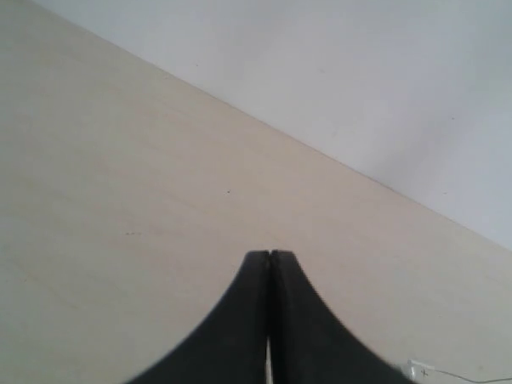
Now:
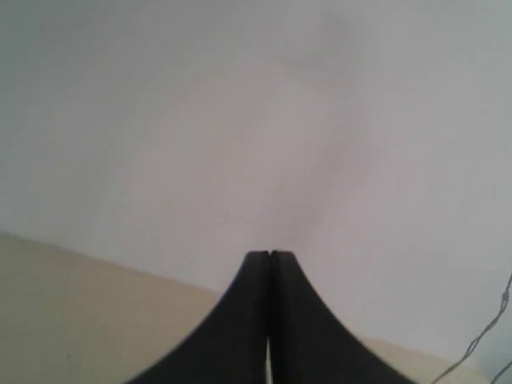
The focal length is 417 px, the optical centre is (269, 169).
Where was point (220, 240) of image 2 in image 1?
[370, 116]
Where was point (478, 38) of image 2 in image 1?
out of view
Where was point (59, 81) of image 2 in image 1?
out of view
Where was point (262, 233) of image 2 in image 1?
[416, 115]
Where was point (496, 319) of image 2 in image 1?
out of view
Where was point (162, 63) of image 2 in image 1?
out of view
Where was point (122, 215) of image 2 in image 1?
[279, 75]
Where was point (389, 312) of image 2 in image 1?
out of view
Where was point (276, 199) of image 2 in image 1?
[442, 80]
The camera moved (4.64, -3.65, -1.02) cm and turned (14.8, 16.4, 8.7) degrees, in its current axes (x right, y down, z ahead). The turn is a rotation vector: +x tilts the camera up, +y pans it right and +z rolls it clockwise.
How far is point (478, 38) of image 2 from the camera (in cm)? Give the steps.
In image 1: out of view, so can't triangulate
Depth by eye ≈ 76.4 cm
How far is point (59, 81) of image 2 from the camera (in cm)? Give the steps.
In image 1: out of view, so can't triangulate
Depth by eye ≈ 58.2 cm
